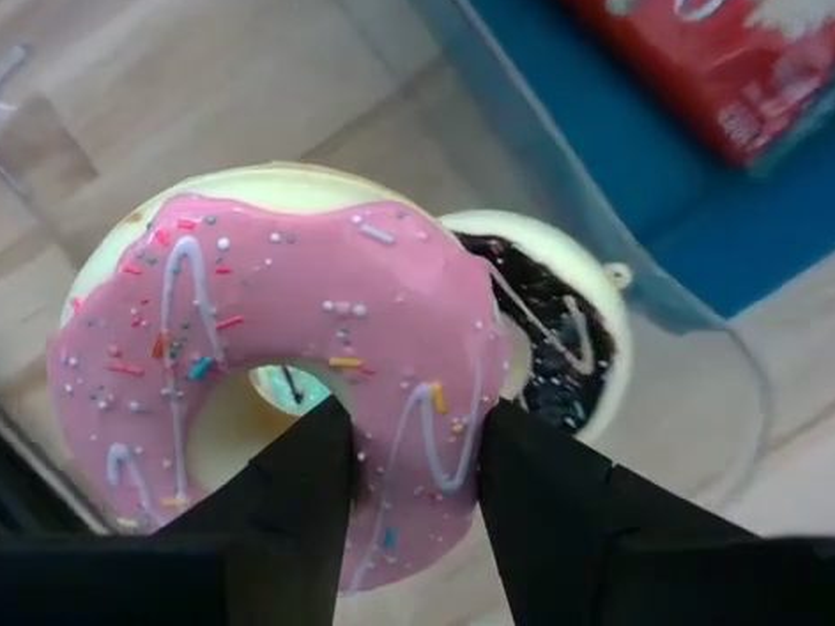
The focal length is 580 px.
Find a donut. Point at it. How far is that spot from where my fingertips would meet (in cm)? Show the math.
Where the fingertips would meet: at (415, 413), depth ≈ 11.0 cm
Donut: at (280, 266), depth ≈ 8.2 cm
Forward = object depth - fingertip depth = 8.2 - 11.0 = -2.8 cm
Right of the fingertips ≈ -2.2 cm
Down from the fingertips ≈ -2.6 cm
Straight-line distance = √(forward² + right² + down²) = √((-2.8)² + (-2.2)² + (-2.6)²) = 4.4 cm
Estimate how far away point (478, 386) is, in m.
0.088
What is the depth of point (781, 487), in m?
0.251
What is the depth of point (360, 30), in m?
0.218
